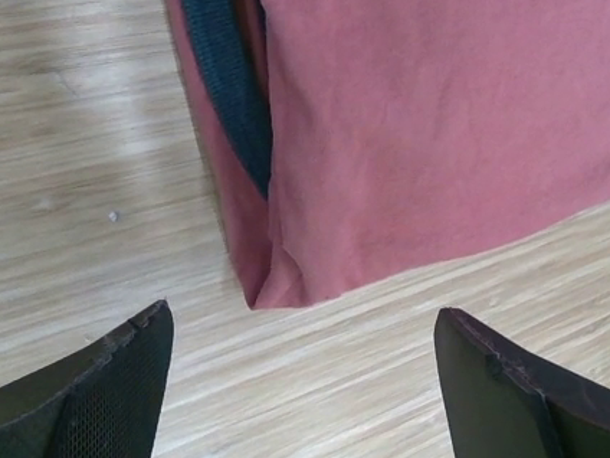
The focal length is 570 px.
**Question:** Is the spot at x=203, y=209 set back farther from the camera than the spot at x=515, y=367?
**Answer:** yes

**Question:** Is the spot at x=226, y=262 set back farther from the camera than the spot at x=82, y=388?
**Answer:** yes

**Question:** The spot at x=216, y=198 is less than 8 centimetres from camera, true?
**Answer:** no

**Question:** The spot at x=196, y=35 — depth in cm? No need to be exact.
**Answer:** 18 centimetres.

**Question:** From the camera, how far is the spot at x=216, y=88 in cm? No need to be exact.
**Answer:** 18 centimetres, roughly.

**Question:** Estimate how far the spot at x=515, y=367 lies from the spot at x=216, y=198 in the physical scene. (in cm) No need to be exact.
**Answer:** Roughly 13 centimetres.

